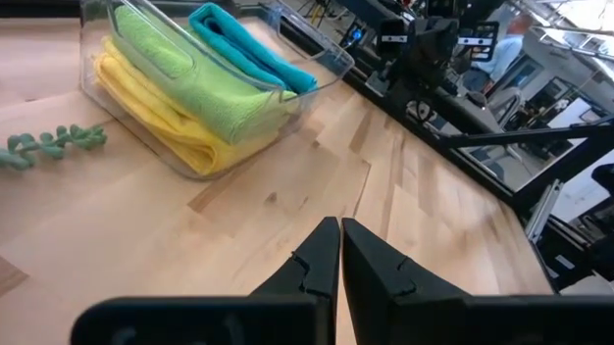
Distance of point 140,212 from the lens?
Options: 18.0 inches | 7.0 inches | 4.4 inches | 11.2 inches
7.0 inches
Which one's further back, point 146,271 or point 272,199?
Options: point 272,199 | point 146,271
point 272,199
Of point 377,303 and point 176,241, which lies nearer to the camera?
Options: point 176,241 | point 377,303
point 377,303
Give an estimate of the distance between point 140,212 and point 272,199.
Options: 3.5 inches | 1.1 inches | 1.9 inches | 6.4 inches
3.5 inches
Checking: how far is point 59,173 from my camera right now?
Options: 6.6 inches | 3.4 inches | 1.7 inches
6.6 inches
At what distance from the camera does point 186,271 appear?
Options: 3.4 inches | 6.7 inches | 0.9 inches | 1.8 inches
6.7 inches
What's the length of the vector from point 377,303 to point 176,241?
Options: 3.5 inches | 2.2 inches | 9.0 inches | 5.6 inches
5.6 inches
